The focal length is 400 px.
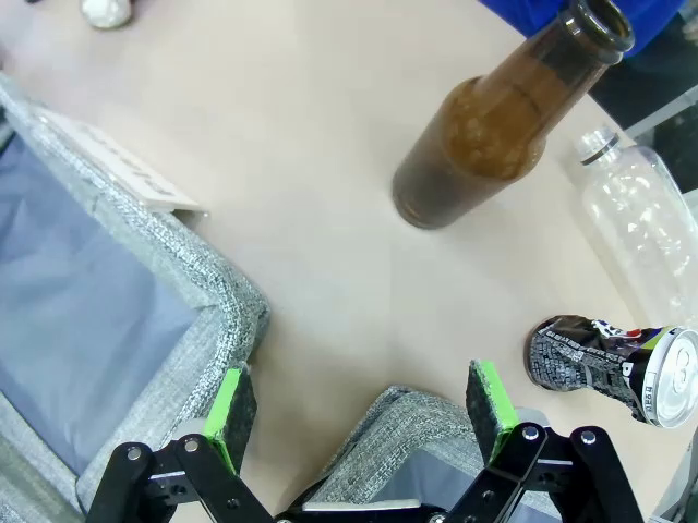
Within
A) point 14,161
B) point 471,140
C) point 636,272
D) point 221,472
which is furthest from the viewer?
point 636,272

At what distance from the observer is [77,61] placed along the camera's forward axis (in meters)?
0.252

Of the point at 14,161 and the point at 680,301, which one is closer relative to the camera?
the point at 14,161

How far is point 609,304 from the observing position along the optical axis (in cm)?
29.0

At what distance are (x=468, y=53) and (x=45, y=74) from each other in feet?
1.241

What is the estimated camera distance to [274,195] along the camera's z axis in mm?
262

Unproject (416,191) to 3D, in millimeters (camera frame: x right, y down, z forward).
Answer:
(39, -47, 232)

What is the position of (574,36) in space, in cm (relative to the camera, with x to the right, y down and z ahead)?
(7.4, -7.7, 10.0)

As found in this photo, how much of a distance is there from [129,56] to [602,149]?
0.383 m

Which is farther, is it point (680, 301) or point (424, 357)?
point (680, 301)

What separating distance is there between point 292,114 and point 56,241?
197 mm

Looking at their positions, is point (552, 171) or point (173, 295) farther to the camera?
point (552, 171)

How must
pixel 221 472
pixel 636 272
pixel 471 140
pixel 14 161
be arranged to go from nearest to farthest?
pixel 221 472, pixel 471 140, pixel 14 161, pixel 636 272

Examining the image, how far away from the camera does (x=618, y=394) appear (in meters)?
0.184

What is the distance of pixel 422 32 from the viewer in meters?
0.297

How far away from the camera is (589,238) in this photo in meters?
0.294

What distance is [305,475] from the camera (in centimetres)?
24.0

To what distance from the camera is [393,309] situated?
263 mm

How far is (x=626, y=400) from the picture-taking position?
0.176 m

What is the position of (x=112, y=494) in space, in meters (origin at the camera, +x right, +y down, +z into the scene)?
(-0.057, 0.054, 0.072)

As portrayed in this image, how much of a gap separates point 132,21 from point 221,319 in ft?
0.975

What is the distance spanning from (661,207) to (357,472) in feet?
1.031

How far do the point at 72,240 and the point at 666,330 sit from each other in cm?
37.1
